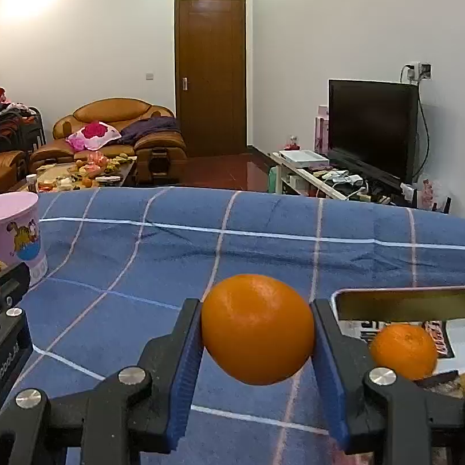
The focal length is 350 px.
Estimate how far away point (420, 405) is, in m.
0.063
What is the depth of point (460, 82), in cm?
121.3
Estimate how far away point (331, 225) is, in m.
0.319
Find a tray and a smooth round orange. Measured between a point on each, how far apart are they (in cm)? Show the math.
Tray: pixel (444, 303), depth ≈ 23.3 cm
Smooth round orange: pixel (256, 323), depth ≈ 10.0 cm
Difference across the image ≈ 14.8 cm
Depth difference = 23.3 - 10.0 = 13.3 cm
Total distance = √(difference across the image² + depth difference²) = √(14.8² + 13.3²) = 19.9 cm
